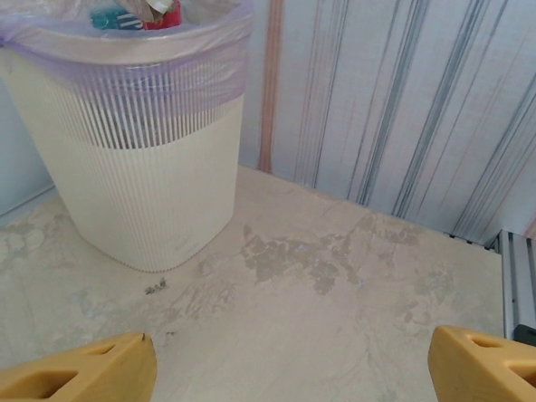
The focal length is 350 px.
Question: Shift needed to aim at the bin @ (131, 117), excluding any forward motion? Report lengths in cm.
Answer: left by 13.8 cm and up by 1.4 cm

Question: How far is the bin beyond where the jaws currently end, along the gripper axis? Report lengths in cm.
Answer: 24.5 cm

